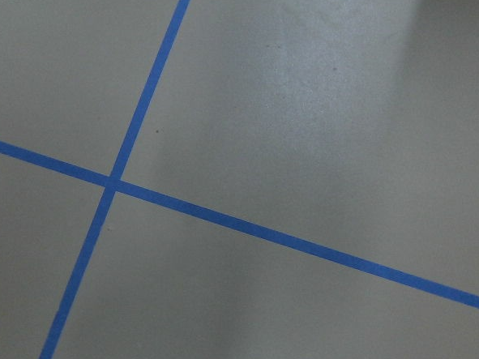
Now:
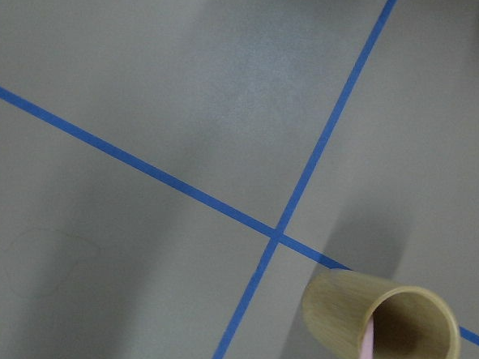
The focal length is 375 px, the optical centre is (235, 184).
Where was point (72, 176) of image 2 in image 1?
[305, 297]
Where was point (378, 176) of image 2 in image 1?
out of view
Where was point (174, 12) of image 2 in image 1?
[371, 81]
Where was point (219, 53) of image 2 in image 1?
[432, 117]
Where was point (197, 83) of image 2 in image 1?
[416, 159]
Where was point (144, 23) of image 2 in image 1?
[341, 101]
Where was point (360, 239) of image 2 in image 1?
out of view
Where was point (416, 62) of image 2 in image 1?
out of view
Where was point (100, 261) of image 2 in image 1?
out of view
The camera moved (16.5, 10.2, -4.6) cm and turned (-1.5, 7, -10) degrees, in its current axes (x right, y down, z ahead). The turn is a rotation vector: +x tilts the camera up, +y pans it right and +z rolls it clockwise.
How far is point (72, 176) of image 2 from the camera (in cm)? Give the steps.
In image 1: (305, 297)
Lens distortion: small
Corrected for the turn = (305, 297) rotated by (1.5, -7, 10) degrees = (239, 291)
Disparity in x = 239 - 72 = 167 px
Pixels from centre = 239 - 235 = 4 px
Depth = (focal length * move right - pixels from centre * move ahead) / disparity = (375 * 16.5 - 4 * (-4.6)) / 167 = (6187.5 - (-18.4)) / 167 = 6205.9 / 167 = 37.2 cm
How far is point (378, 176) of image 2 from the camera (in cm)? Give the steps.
In image 1: out of view, so can't triangulate
Estimated depth ≈ 42.5 cm
